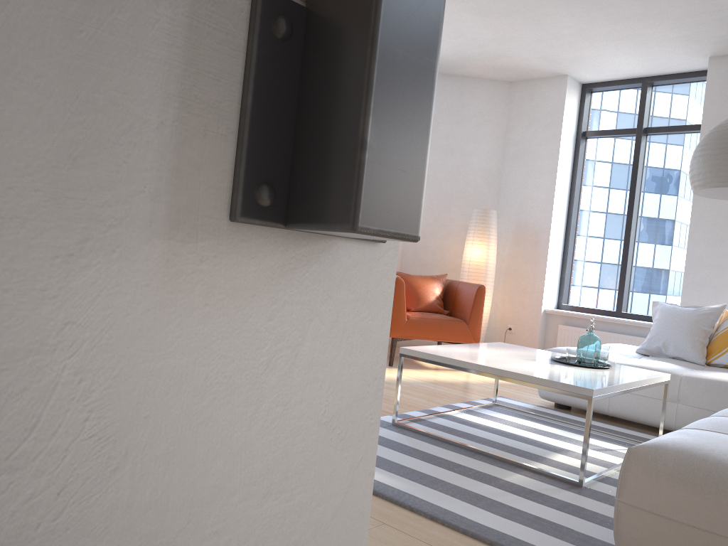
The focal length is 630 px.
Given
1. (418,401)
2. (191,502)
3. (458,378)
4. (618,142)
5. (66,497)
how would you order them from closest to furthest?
(66,497) < (191,502) < (418,401) < (458,378) < (618,142)

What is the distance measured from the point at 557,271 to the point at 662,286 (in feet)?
3.34

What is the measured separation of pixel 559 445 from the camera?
3422 millimetres

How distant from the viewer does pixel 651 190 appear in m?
6.26

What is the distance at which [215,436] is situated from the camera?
32cm

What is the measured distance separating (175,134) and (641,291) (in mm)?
6626

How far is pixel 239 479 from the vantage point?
13.3 inches

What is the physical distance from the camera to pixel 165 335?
30 cm

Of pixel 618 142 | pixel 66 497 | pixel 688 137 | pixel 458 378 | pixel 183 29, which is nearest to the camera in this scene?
pixel 66 497

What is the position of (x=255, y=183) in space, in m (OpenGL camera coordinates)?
(-0.06, 0.05, -0.32)

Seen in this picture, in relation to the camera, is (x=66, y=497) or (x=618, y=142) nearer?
(x=66, y=497)

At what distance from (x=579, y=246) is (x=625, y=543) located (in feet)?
16.7

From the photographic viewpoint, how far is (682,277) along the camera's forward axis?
6.02 metres

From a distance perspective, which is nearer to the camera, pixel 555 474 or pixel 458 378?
pixel 555 474

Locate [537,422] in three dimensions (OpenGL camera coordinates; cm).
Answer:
(108, -93, -391)

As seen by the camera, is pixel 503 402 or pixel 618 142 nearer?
pixel 503 402

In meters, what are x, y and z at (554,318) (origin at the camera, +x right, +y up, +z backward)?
(1.97, -0.47, -6.53)

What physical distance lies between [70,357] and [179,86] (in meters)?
0.13

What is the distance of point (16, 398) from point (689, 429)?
2.47 metres

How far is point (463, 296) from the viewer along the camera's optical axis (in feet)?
19.2

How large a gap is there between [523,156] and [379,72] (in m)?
6.72

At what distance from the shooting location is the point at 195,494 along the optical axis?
32 cm

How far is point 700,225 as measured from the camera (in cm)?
552
